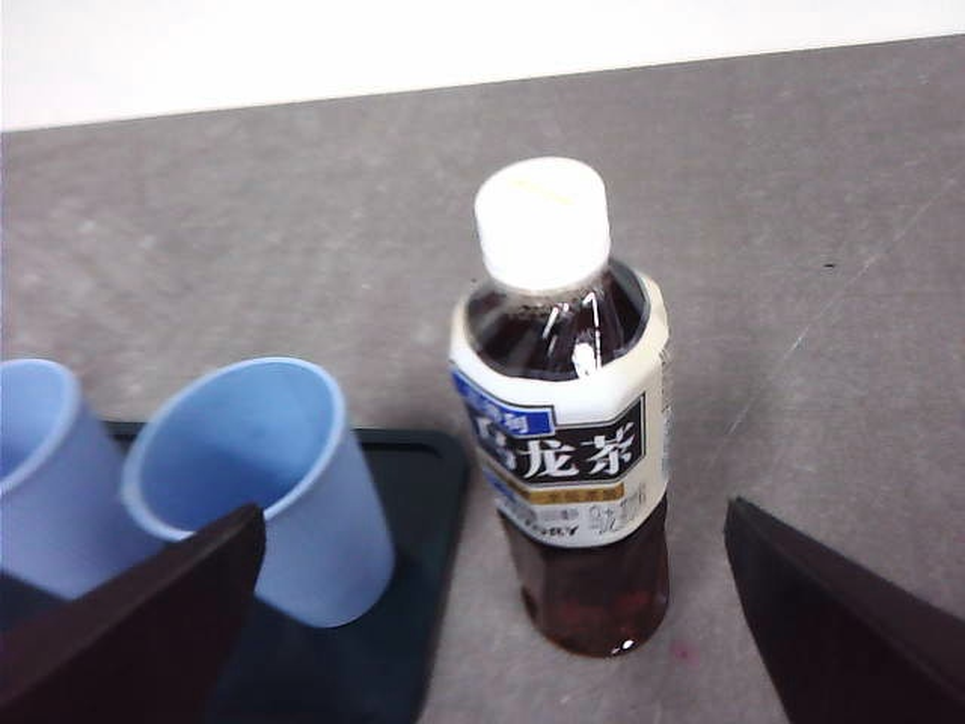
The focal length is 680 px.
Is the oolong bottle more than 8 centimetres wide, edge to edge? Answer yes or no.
No.
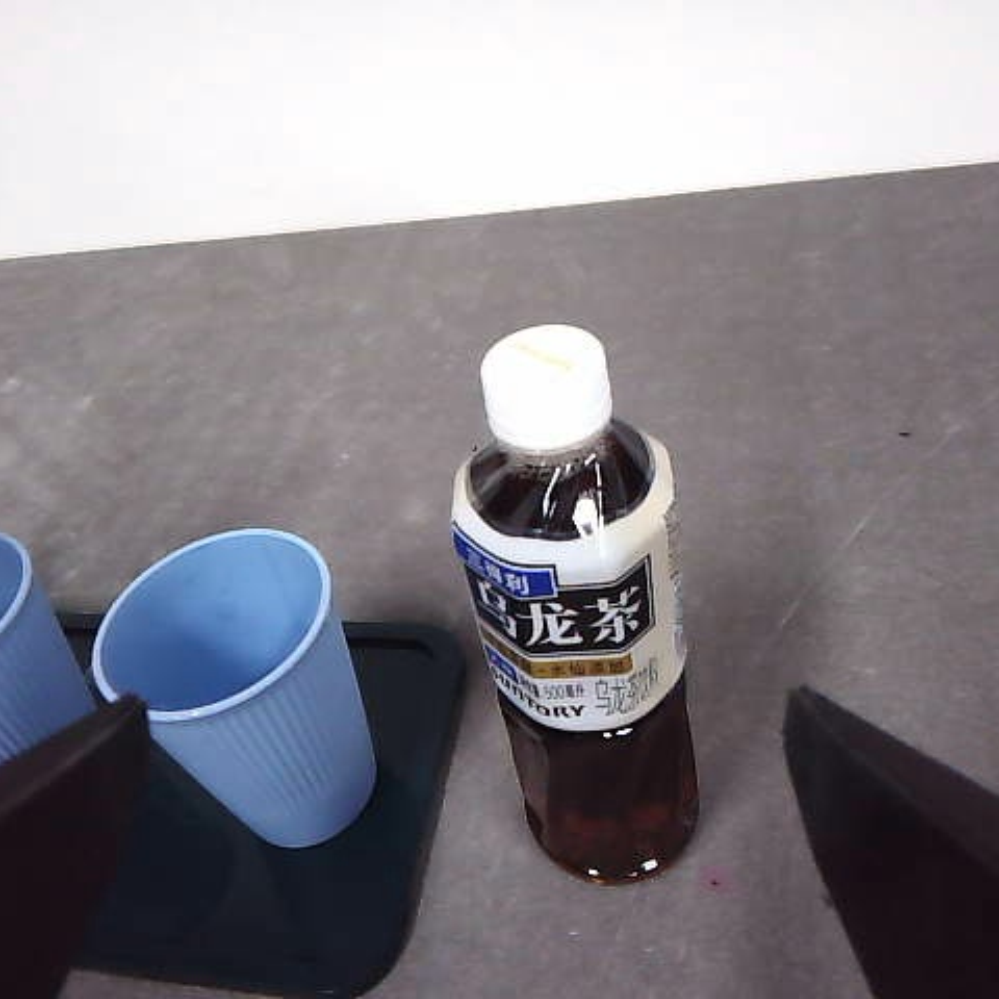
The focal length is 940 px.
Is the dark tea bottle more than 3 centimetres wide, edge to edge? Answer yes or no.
Yes.
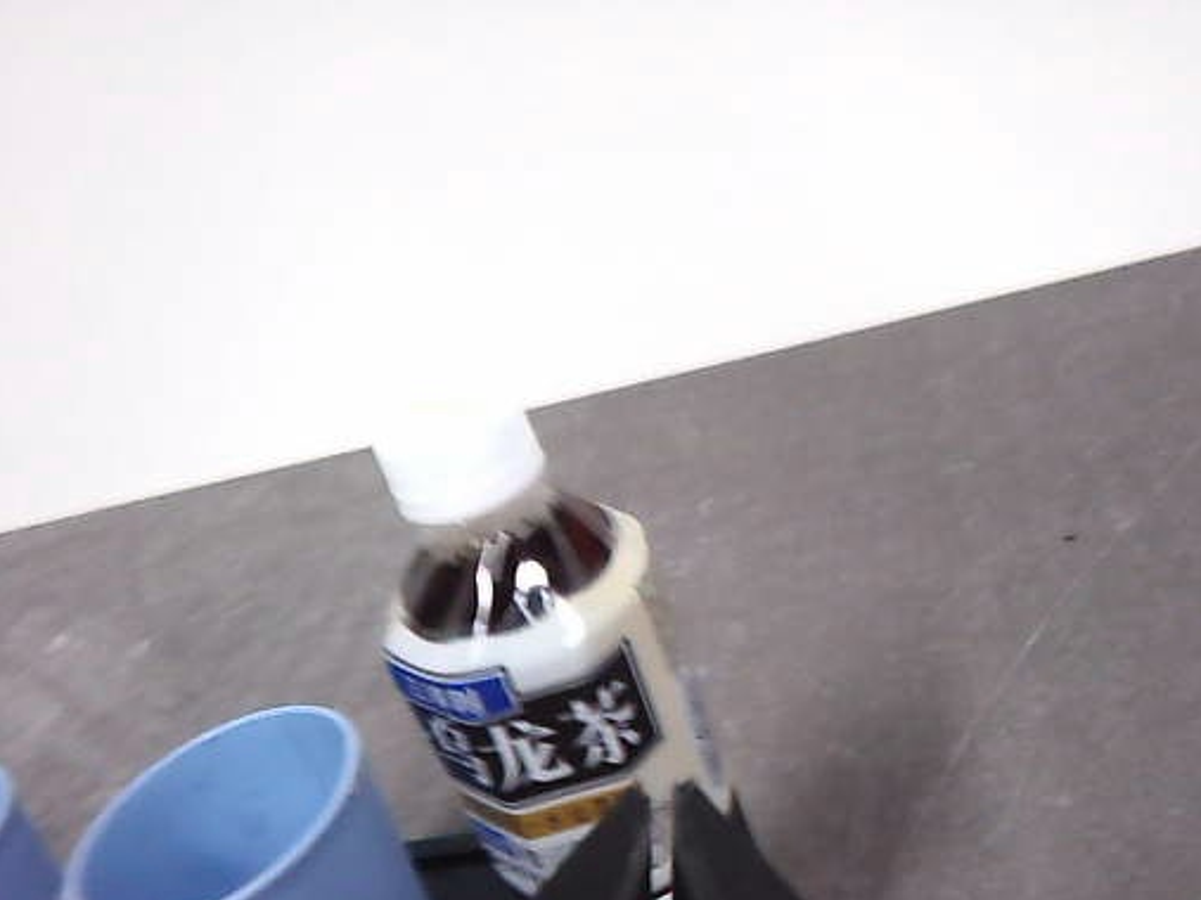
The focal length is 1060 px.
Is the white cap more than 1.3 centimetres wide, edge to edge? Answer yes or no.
Yes.
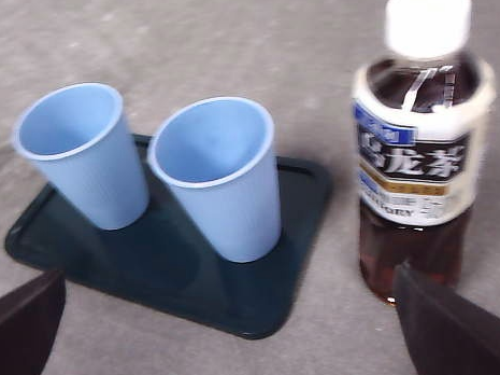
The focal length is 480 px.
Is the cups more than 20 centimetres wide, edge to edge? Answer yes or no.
No.
